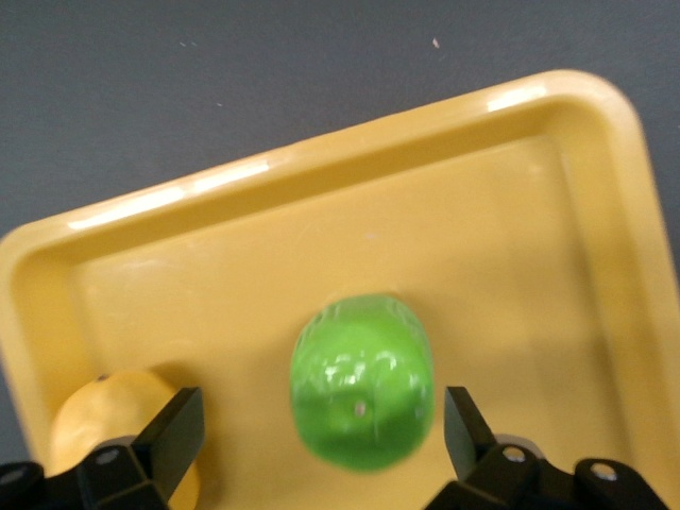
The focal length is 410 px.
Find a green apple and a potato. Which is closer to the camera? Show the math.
Green apple: at (362, 395), depth ≈ 15.5 cm
Potato: at (101, 420), depth ≈ 18.3 cm
Comparison: 15.5 < 18.3
Closer: green apple
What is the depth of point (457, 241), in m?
0.22
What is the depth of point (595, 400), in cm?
21.8
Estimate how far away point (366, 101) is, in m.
0.22
